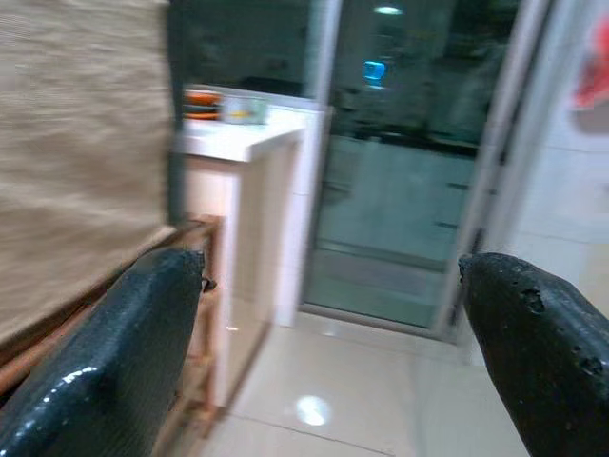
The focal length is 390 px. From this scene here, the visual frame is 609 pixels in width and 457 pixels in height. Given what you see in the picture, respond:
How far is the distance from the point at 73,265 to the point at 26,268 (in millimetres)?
57

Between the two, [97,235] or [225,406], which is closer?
[97,235]

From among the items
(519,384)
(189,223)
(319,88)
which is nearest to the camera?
(519,384)

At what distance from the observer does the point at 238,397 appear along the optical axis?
107.1 cm

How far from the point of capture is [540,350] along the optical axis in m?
0.07

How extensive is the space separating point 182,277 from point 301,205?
46.91 inches

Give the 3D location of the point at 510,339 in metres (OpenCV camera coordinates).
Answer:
(0.042, 0.023, 0.078)

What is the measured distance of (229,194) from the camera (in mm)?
820

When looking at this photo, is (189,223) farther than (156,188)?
Yes

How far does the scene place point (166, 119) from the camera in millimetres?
555

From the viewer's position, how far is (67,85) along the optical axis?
37.6 centimetres

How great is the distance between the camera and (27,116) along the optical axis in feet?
1.12

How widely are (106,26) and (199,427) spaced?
0.88 metres

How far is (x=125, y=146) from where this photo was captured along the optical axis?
1.549 feet

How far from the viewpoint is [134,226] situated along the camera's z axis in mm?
523

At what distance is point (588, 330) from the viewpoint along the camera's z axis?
6.3 centimetres

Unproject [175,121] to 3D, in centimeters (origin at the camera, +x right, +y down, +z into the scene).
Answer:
(-19.7, -15.8, 58.9)

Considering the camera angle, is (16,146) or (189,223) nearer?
(16,146)

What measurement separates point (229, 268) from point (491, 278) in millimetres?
807

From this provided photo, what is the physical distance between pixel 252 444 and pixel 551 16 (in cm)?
137.5

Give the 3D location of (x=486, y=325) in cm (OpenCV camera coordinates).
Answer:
(4.2, 2.3, 8.8)

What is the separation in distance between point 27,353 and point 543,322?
0.45 m

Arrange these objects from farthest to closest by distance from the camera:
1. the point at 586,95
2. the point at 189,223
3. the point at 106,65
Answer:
the point at 586,95, the point at 189,223, the point at 106,65
